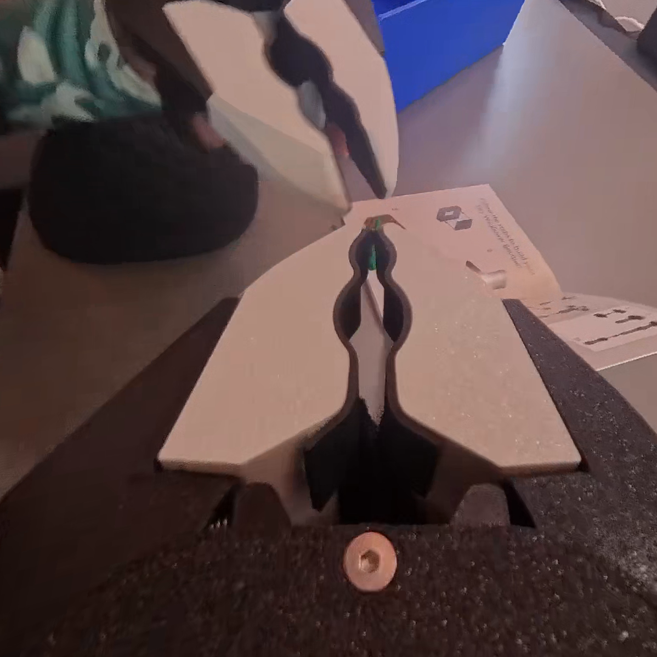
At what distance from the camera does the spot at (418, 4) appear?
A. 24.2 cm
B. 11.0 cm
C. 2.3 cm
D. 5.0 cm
A
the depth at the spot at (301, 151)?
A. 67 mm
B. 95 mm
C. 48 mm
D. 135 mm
D
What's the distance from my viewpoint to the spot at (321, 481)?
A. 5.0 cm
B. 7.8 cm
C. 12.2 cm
B
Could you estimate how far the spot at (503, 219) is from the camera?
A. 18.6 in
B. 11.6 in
B
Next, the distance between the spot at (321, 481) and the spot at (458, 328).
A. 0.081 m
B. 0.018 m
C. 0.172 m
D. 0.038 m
D
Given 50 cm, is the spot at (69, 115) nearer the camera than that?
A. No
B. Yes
B
